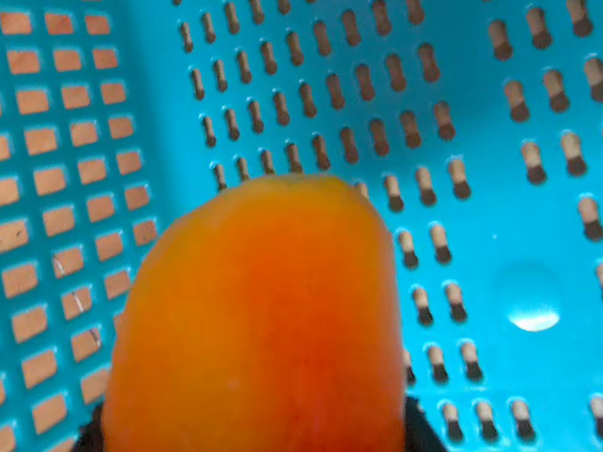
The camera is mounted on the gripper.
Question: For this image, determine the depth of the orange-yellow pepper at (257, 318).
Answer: 3.0 inches

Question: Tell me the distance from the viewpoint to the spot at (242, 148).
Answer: 6.6 inches

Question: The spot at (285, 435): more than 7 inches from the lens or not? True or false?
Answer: false

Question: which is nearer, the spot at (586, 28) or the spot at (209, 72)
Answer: the spot at (586, 28)

